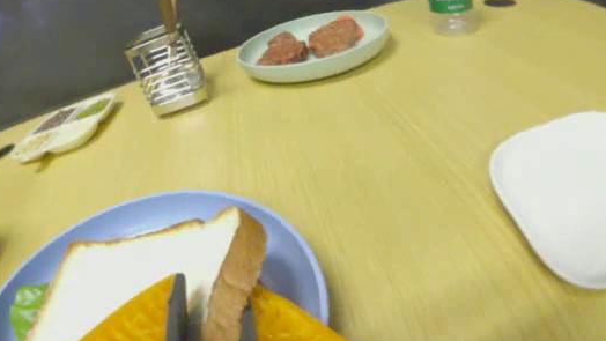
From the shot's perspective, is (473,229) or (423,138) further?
(423,138)

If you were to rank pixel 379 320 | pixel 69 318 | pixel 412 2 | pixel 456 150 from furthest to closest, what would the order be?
1. pixel 412 2
2. pixel 456 150
3. pixel 379 320
4. pixel 69 318

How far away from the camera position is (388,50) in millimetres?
451

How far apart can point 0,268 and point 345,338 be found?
28.2 cm

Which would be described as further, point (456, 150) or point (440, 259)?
point (456, 150)

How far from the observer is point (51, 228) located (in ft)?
0.912

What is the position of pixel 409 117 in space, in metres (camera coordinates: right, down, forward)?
(0.093, -0.050, 0.314)

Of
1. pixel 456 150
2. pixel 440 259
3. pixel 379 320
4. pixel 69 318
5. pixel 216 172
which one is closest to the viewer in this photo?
pixel 69 318

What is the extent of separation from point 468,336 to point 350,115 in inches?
9.57

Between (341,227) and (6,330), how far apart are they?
0.725 ft

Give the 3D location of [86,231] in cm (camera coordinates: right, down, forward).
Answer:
(-15.0, 5.4, 23.3)

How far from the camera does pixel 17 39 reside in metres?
0.581

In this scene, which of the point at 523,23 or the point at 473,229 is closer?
the point at 473,229

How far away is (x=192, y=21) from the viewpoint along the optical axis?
25.91 inches

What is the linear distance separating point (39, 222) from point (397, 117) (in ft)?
1.120

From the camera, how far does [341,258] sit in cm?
20.6

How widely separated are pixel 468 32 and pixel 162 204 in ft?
1.400

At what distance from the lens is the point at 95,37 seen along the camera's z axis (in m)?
0.628

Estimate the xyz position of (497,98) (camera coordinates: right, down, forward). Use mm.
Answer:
(178, -66, 302)

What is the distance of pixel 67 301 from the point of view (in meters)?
0.141

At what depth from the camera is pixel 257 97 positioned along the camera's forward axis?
415mm

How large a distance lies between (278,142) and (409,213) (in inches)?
5.73

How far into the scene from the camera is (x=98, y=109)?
49.7cm
